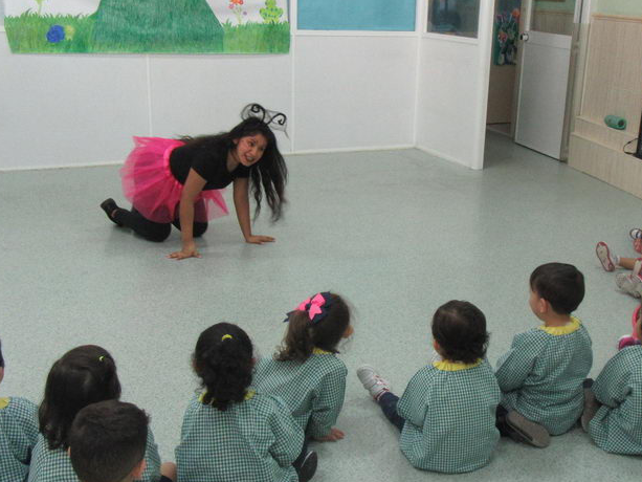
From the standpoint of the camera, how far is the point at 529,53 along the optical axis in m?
6.30

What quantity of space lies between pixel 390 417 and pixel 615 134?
3.75 meters

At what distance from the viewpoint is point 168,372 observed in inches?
107

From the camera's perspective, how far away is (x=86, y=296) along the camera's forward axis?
3378mm

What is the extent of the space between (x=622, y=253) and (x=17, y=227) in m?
3.17

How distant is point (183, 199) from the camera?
380 centimetres

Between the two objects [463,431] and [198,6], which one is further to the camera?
[198,6]

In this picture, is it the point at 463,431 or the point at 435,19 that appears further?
the point at 435,19

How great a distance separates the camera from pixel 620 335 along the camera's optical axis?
120 inches

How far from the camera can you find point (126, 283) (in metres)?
3.53

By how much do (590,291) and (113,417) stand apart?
2.59 meters

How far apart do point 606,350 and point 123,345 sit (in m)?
1.80

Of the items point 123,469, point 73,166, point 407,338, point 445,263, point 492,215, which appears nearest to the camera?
point 123,469

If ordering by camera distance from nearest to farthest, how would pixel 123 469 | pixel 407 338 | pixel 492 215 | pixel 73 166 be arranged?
pixel 123 469 < pixel 407 338 < pixel 492 215 < pixel 73 166

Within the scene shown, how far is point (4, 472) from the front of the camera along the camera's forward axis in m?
1.84

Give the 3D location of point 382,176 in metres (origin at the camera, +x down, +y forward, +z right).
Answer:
(-0.45, 5.49, 0.44)

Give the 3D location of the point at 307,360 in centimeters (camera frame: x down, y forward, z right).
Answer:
(32, 213, -3)

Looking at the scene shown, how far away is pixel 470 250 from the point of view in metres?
3.96

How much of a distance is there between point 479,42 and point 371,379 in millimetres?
3560

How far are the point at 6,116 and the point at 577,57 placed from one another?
4.05 metres

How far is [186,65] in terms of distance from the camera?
18.5 ft

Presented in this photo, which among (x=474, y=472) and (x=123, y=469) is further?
(x=474, y=472)

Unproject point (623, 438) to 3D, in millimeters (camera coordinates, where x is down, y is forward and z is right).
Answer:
(568, 2199, 870)
